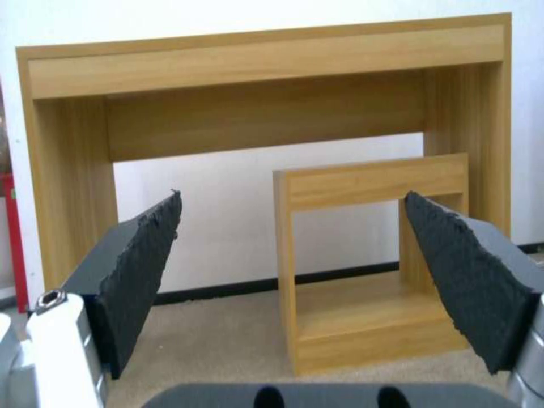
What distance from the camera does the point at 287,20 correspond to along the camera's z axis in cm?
131.6

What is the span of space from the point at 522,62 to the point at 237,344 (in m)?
1.705

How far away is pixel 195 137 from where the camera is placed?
3.460ft

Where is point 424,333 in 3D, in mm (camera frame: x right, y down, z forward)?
(456, 296, 826)

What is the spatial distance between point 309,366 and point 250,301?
0.566m

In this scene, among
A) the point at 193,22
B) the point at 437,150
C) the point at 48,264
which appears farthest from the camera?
the point at 193,22

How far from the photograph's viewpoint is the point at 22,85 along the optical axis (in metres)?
0.679

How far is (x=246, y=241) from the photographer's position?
140.2 centimetres

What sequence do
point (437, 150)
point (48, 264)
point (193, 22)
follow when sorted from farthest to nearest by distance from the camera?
point (193, 22) → point (437, 150) → point (48, 264)

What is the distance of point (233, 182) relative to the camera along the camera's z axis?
1.374 m

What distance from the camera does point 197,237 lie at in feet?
4.558

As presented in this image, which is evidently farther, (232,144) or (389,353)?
(232,144)

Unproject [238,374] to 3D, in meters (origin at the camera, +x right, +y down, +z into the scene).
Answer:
(-0.110, 0.409, 0.872)

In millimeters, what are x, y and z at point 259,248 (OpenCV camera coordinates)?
(-73, 174, 1408)

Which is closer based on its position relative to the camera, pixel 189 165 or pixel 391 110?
pixel 391 110

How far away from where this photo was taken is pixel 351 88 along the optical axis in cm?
105.3

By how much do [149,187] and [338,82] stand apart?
0.955 m

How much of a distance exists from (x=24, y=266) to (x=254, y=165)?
126.8 centimetres

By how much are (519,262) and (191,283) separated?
1448 millimetres

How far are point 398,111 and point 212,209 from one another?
0.898 meters

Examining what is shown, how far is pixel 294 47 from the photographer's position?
0.710 meters

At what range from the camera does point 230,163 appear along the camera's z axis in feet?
4.474
